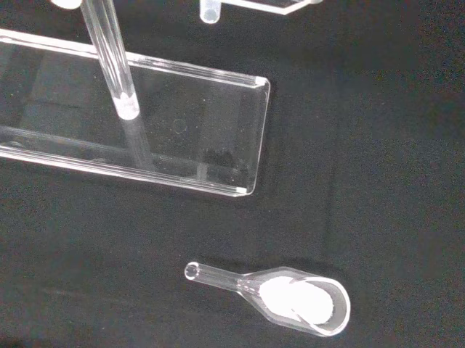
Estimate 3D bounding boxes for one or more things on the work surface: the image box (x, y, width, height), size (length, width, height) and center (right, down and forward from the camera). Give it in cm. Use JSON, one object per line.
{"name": "clear plastic scoop", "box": [185, 262, 165, 74], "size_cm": [10.5, 3.4, 1.6], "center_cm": [2.2, 7.4, 28.3]}

